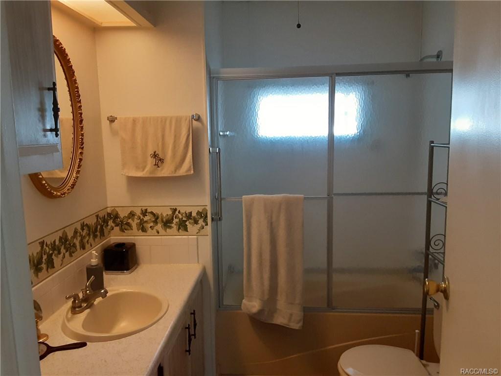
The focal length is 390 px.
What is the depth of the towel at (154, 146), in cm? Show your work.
Endpoints: (119, 146), (192, 146)
Real size: about 38.5 cm
Size in pixels = 192 - 119 = 73 px
Distance from the camera = focal length * real size / size in pixels = 390 * 38.5 / 73 = 205.7 cm
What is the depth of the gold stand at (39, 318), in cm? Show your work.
Endpoints: (35, 299), (43, 341)
Real size: about 15.5 cm
Size in pixels = sqrt((43 - 35)^2 + (341 - 299)^2) = 43 px
Distance from the camera = focal length * real size / size in pixels = 390 * 15.5 / 43 = 140.6 cm
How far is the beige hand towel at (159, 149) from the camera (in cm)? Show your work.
Endpoints: (119, 146), (192, 146)
Real size: about 38.5 cm
Size in pixels = 192 - 119 = 73 px
Distance from the camera = focal length * real size / size in pixels = 390 * 38.5 / 73 = 205.7 cm
